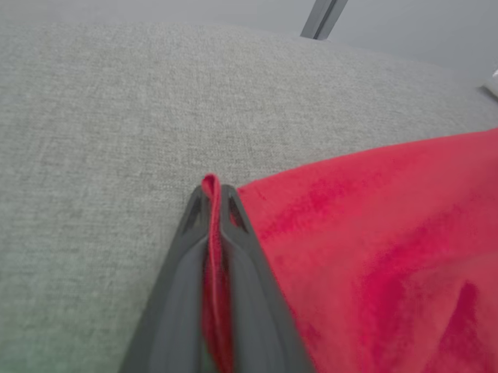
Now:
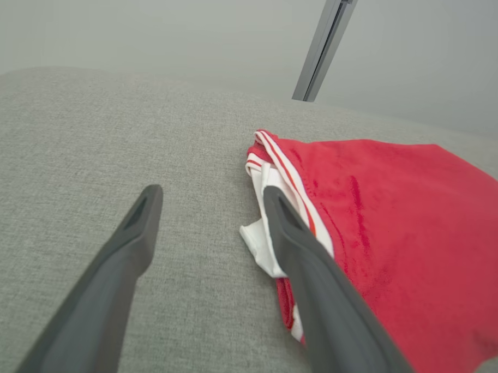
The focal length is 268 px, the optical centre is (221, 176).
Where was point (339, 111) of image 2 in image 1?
[424, 73]
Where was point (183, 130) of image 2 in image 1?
[207, 149]
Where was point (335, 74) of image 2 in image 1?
[363, 0]
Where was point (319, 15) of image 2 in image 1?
out of view
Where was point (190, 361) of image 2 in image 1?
out of view
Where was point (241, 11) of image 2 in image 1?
out of view
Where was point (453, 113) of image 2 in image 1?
[485, 58]
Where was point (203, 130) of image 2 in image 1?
[249, 144]
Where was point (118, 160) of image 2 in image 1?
[60, 299]
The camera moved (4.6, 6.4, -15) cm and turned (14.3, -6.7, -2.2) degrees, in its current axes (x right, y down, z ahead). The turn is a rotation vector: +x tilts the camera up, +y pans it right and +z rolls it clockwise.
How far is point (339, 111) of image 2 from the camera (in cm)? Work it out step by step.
Match in image 1: (424, 73)
Lens distortion: too large to triangulate
Estimated depth: about 37.5 cm
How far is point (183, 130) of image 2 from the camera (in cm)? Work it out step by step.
Match in image 1: (207, 149)
Lens distortion: small
With the camera's turn undone = (207, 149) rotated by (-14.3, 6.7, 2.2) degrees = (238, 216)
Shift in y = 216 - 130 = 86 px
Pixels from centre = 216 - 176 = 40 px
Depth = (focal length * move down - pixels from centre * move ahead) / shift = (268 * 6.4 - 40 * (-15)) / 86 = (1715.2 - (-600)) / 86 = 2315.2 / 86 = 26.9 cm
